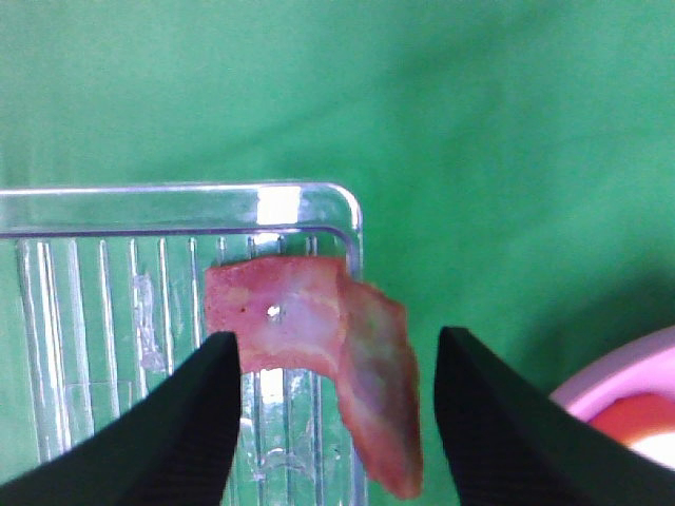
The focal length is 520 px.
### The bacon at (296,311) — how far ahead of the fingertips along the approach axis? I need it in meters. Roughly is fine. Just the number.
0.07

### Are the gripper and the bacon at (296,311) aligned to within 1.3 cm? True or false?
false

